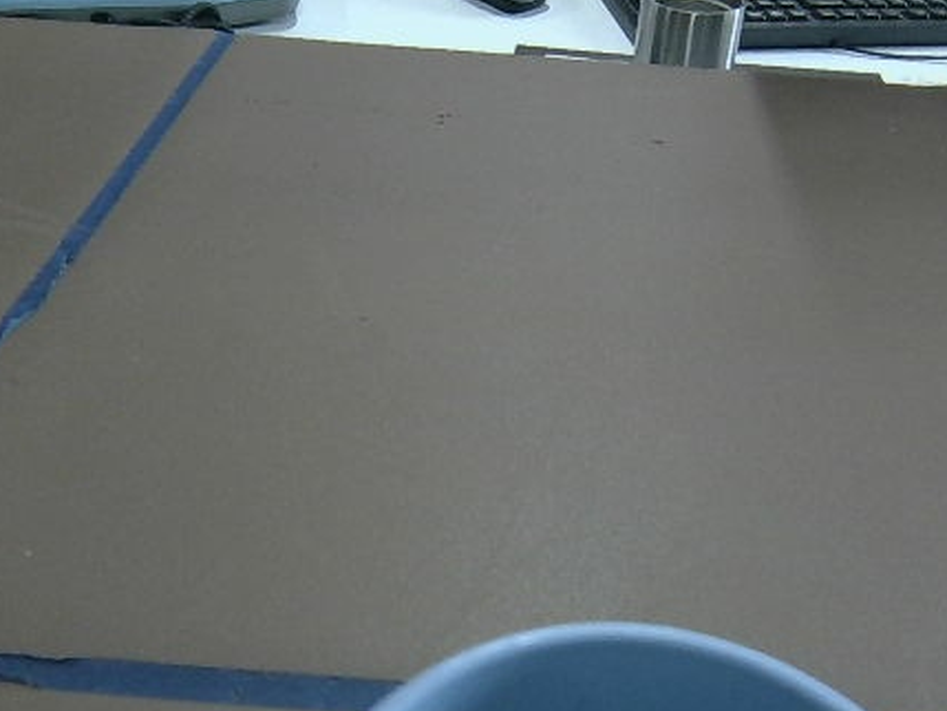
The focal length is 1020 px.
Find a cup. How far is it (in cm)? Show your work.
Location: (687, 18)
Edges: (638, 17), (739, 26)
Size in pixels = √((739 - 638)² + (26 - 17)²) = 101 px
Real size ≈ 5.5 cm
Depth = focal length · real size / size in pixels = 1020 · 5.5 / 101 = 55.5 cm
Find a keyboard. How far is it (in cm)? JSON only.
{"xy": [811, 7], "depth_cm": 84.0}
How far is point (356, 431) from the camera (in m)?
0.315
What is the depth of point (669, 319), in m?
0.368
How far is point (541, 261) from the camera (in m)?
0.390
